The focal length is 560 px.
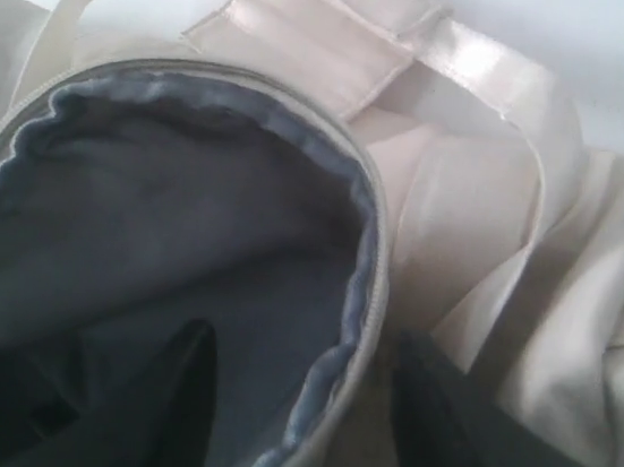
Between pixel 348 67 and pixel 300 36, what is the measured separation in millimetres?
30

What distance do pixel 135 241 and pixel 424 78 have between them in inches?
5.23

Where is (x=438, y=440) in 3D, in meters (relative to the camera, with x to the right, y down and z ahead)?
(0.019, 0.032, 0.090)

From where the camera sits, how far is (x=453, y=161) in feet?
0.608

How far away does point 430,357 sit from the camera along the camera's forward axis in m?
0.106

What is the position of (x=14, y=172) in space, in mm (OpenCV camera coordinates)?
(-87, -18, 168)

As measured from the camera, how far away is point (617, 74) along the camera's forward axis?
0.690 feet

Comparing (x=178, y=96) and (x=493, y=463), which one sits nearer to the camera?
(x=493, y=463)

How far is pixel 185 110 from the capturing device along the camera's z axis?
0.544 ft

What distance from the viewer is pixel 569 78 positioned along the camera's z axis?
217 mm

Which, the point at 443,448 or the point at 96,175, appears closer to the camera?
the point at 443,448

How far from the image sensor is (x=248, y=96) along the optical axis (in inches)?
6.42

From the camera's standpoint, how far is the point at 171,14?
29.5 cm

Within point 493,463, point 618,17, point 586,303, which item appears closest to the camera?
point 493,463

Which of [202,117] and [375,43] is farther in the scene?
[375,43]

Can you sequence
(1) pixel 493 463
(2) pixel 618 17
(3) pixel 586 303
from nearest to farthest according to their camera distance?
(1) pixel 493 463, (3) pixel 586 303, (2) pixel 618 17

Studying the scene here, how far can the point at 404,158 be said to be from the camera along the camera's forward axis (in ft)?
0.644

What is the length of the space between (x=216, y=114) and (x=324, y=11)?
0.106 meters

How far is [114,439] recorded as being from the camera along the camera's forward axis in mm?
77

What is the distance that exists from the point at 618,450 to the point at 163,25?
0.272 metres

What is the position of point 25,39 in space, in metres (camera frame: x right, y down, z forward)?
(-0.161, -0.109, 0.323)

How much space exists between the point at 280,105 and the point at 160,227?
0.175 feet

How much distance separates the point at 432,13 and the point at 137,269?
145 millimetres
